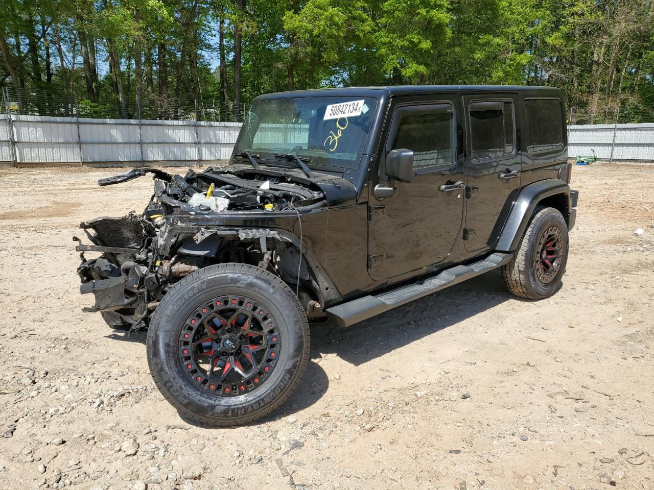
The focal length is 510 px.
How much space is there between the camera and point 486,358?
13.8ft

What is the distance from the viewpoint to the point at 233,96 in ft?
96.5

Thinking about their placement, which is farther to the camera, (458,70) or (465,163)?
(458,70)

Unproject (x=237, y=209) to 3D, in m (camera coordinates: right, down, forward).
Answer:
(-0.63, -0.25, 3.58)

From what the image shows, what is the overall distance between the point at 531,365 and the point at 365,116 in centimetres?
238

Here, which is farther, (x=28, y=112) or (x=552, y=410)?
(x=28, y=112)

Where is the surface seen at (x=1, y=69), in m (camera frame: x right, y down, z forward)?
(-18.29, -9.85, 28.62)

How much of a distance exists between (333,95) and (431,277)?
1.80 meters

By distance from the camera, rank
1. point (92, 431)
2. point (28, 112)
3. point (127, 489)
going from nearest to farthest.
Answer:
point (127, 489) < point (92, 431) < point (28, 112)

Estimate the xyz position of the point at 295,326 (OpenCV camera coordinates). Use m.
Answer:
(-0.20, 0.52, 3.28)

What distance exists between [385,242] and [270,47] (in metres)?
29.8

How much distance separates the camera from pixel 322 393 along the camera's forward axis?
3.68 meters

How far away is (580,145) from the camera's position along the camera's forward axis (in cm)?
2677

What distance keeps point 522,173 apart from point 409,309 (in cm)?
179

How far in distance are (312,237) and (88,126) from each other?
2032cm

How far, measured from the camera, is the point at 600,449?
9.94 ft

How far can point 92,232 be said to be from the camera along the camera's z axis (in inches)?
344

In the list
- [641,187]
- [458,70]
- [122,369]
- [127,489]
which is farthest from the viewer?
[458,70]

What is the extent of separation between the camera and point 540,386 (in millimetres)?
3768

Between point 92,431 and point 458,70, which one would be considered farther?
point 458,70

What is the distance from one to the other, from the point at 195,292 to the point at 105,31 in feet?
72.3

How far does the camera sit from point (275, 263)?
12.4ft

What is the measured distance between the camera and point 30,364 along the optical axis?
13.0 feet
